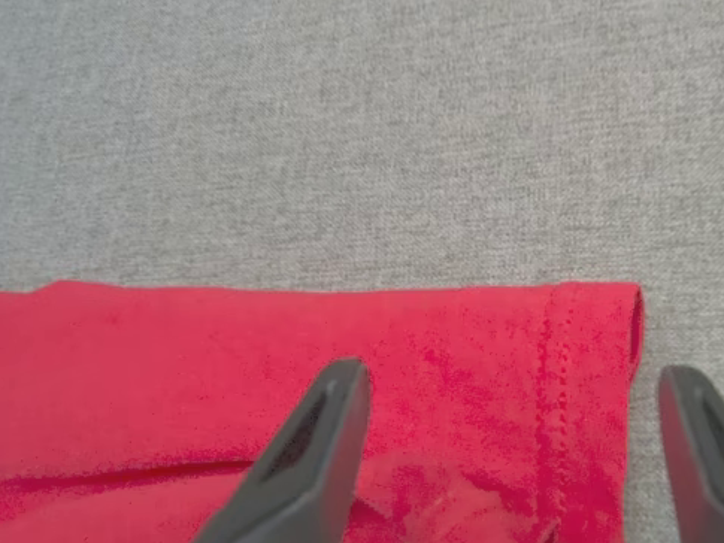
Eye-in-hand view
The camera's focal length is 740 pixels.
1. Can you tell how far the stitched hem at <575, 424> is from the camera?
0.141 m
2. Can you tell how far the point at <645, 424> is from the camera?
0.143 m
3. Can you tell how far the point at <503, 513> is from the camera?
0.142 m
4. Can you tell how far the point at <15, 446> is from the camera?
0.196 m
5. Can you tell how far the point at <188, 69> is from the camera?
0.242 m
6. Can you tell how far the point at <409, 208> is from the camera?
0.187 m
